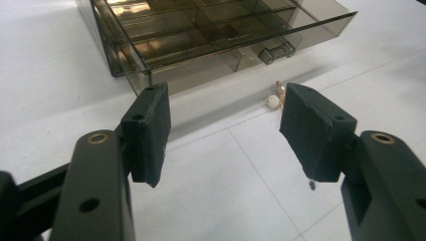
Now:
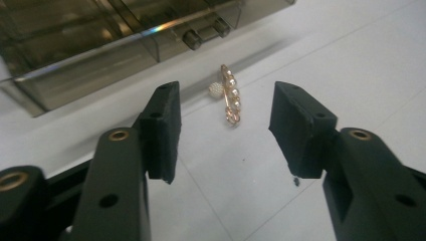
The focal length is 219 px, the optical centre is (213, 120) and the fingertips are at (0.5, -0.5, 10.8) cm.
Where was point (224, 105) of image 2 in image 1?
[278, 115]
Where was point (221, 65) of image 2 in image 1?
[276, 81]
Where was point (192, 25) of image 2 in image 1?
[266, 45]
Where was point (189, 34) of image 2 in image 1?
[265, 51]
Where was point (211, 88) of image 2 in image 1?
[270, 100]
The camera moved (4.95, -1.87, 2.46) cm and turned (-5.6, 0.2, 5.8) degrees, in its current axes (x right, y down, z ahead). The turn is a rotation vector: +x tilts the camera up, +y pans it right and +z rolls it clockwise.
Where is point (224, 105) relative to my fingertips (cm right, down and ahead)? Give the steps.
In image 1: (278, 115)
Lens distortion: small
Corrected for the turn = (278, 115) rotated by (5.6, -0.2, -5.8) degrees = (276, 87)
Parallax in x = 276 - 224 = 52 px
Pixels from centre = 276 - 213 = 63 px
Depth = (focal length · move right - pixels from centre · move ahead) / parallax = (219 · 4.95 - 63 · 2.46) / 52 = (1084.05 - 154.98) / 52 = 929.07 / 52 = 17.9 cm
Right of the camera = (x - centre x) · depth / focal length = (224 - 213) · 17.9 / 219 = 0.9 cm
Down from the camera = (y - centre y) · depth / focal length = (105 - 120) · 17.9 / 219 = -1.2 cm
Offset = (right, down, depth) - fingertips = (0.9, -1.2, 17.9) - (0.5, -0.5, 10.8) = (0.4, -0.7, 7.1) cm
Between the fingers? no
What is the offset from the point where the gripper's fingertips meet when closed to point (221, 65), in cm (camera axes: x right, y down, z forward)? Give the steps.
In image 1: (276, 81)
Lens distortion: small
Corrected for the turn = (276, 81) rotated by (5.6, -0.2, -5.8) degrees = (271, 52)
Parallax in x = 271 - 221 = 50 px
Pixels from centre = 271 - 213 = 58 px
Depth = (focal length · move right - pixels from centre · move ahead) / parallax = (219 · 4.95 - 58 · 2.46) / 50 = (1084.05 - 142.68) / 50 = 941.37 / 50 = 18.8 cm
Right of the camera = (x - centre x) · depth / focal length = (221 - 213) · 18.8 / 219 = 0.7 cm
Down from the camera = (y - centre y) · depth / focal length = (65 - 120) · 18.8 / 219 = -4.7 cm
Offset = (right, down, depth) - fingertips = (0.7, -4.7, 18.8) - (0.5, -0.5, 10.8) = (0.2, -4.2, 8.0) cm
Between the fingers? no
